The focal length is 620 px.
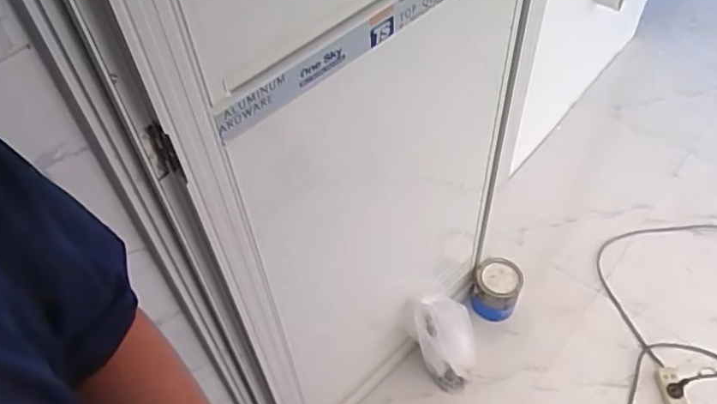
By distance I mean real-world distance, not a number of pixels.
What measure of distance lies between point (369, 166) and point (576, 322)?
866mm

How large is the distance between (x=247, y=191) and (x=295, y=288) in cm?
36.0

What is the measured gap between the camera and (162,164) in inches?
25.02

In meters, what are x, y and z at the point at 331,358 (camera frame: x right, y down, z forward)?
(-0.062, 0.361, 1.438)

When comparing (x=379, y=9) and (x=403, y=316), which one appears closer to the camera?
(x=379, y=9)

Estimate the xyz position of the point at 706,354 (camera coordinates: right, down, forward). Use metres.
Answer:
(0.863, 0.379, 1.547)

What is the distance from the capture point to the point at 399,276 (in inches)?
54.63

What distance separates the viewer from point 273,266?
0.97 meters

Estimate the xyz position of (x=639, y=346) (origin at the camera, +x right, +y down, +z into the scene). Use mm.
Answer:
(716, 367, 1587)

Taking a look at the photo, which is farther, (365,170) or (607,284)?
(607,284)

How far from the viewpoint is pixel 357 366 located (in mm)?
1449

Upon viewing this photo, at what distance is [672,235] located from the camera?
1816 millimetres

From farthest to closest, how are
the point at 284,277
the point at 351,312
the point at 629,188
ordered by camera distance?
the point at 629,188 > the point at 351,312 > the point at 284,277

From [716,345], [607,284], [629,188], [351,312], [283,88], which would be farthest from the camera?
[629,188]

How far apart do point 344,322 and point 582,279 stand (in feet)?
2.44

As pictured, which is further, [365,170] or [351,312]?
[351,312]

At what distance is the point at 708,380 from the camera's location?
143.5 centimetres

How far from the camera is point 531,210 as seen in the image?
188.6 centimetres

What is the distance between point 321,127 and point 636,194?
1426 millimetres

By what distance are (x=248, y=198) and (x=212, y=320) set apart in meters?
0.17

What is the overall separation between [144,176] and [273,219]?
0.29 m

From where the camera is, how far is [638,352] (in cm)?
157.6

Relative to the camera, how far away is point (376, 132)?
101.3cm
